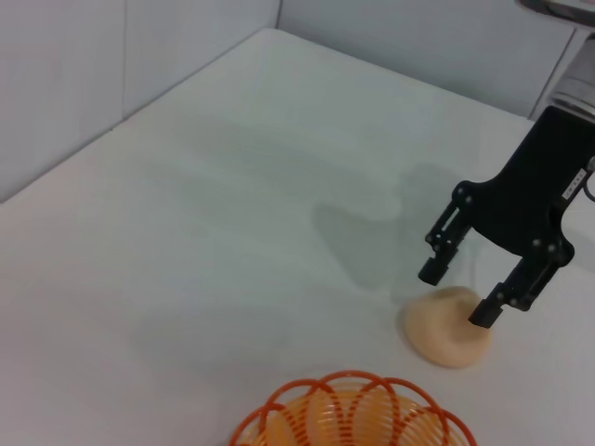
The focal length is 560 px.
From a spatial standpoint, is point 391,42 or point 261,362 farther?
point 391,42

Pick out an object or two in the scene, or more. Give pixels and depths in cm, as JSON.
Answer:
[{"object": "pastry", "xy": [446, 325], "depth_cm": 40.0}]

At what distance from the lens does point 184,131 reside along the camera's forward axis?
0.562 m

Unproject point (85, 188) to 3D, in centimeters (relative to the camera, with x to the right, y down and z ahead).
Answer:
(-16.7, -3.1, 46.4)

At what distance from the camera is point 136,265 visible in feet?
1.354

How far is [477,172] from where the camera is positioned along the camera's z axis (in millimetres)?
634

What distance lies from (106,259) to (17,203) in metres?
0.088

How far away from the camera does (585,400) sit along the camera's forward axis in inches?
16.24

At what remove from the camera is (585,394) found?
16.40 inches

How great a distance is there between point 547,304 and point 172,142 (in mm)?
366

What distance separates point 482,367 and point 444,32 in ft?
1.688

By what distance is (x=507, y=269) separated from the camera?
0.509m

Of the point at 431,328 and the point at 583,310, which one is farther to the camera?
the point at 583,310

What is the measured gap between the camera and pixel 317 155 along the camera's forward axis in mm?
585

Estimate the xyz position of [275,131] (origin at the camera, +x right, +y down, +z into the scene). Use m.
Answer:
(-0.017, -0.101, 0.604)

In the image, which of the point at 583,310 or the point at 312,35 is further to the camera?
the point at 312,35

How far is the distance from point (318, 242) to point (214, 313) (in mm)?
124

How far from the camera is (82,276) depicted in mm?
394
